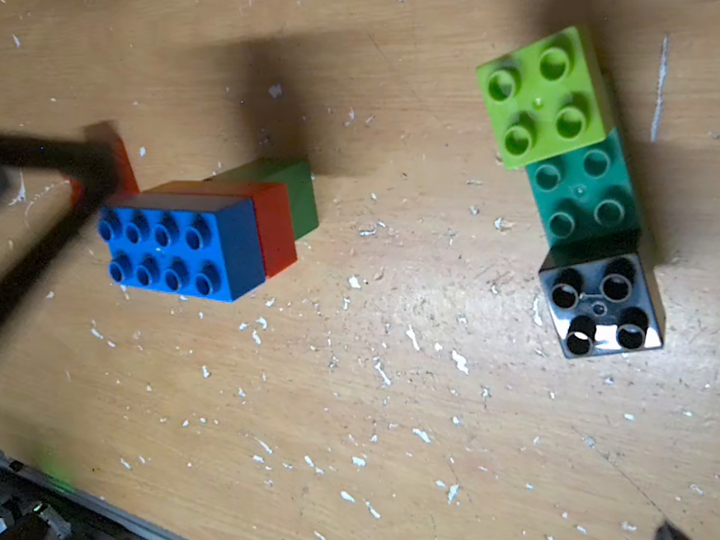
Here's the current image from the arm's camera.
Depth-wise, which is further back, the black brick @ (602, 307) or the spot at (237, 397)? spot at (237, 397)
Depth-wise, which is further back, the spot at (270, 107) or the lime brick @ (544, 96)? spot at (270, 107)
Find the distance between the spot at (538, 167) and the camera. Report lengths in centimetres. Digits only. 17.9
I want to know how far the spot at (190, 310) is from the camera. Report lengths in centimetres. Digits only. 33.9
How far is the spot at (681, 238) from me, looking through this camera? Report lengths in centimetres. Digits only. 18.8
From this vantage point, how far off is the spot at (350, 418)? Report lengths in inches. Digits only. 11.9
